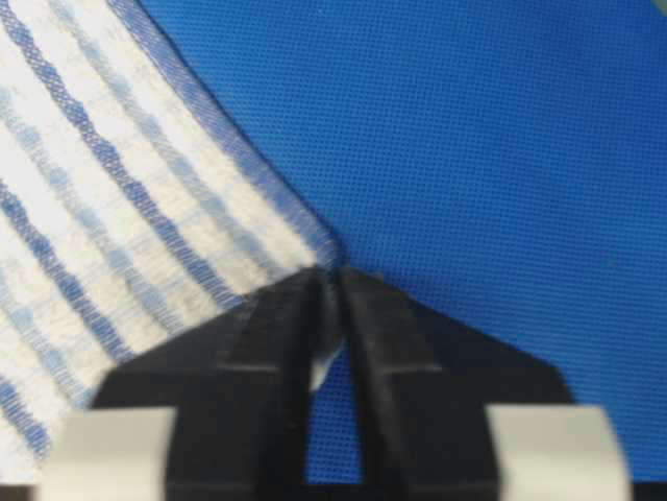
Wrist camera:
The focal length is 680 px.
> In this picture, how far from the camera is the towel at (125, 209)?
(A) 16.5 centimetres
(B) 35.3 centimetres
(A)
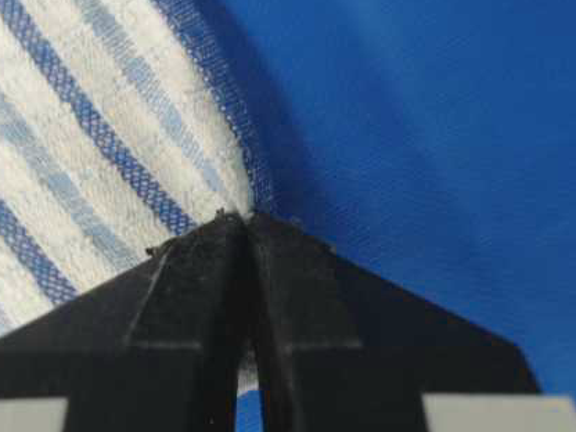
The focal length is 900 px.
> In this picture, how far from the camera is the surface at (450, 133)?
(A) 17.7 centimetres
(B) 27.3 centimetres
(A)
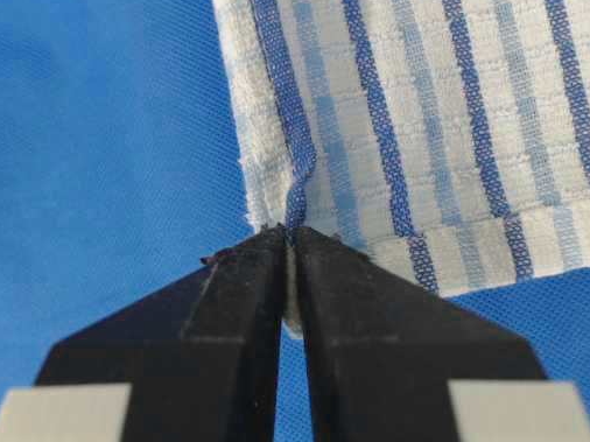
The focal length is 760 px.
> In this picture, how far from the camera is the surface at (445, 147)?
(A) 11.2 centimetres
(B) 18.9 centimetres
(B)
